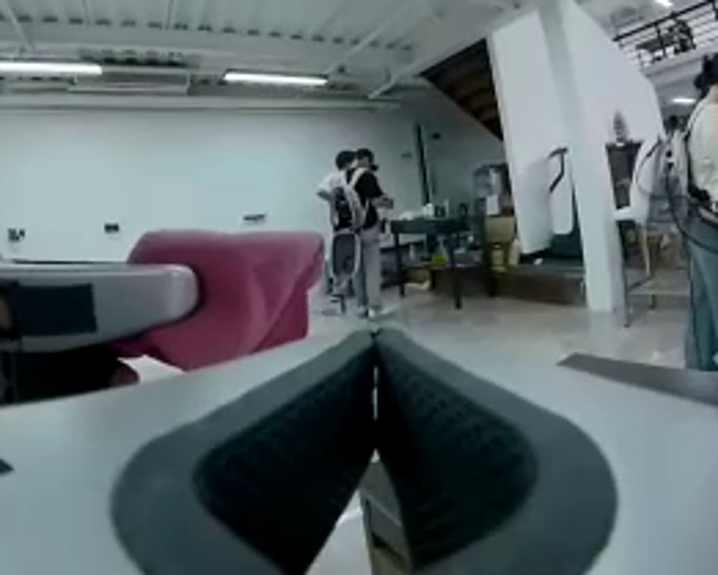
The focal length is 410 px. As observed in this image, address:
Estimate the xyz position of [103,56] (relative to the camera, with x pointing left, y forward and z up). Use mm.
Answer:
(2770, 3463, 2197)

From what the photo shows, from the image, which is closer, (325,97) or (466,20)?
(466,20)

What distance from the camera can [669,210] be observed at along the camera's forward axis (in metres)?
1.470

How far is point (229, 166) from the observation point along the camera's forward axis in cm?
466.0

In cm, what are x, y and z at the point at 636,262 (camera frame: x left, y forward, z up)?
(-221.8, 302.9, 6.0)

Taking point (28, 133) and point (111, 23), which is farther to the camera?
point (28, 133)

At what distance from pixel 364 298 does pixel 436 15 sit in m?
2.916

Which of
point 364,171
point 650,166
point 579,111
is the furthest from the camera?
point 364,171

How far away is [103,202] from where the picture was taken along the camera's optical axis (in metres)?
4.306

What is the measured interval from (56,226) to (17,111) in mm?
1399

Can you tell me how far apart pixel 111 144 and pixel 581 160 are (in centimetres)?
485.2

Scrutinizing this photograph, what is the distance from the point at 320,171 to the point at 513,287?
105.31 inches

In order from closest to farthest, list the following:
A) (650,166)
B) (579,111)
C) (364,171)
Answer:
(650,166) → (579,111) → (364,171)

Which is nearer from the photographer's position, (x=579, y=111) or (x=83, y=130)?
(x=579, y=111)

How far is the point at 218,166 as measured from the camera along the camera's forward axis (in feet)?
15.164

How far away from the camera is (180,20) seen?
119.21 inches

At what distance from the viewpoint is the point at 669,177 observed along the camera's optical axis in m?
1.416

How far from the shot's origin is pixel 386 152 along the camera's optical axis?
17.446 feet

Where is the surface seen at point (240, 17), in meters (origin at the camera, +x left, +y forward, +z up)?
(1.140, 3.127, 2.375)

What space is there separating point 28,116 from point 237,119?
2.487 meters

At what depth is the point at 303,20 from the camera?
332.6cm

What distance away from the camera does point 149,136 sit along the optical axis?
4.300 metres

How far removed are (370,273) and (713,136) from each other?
2989 mm
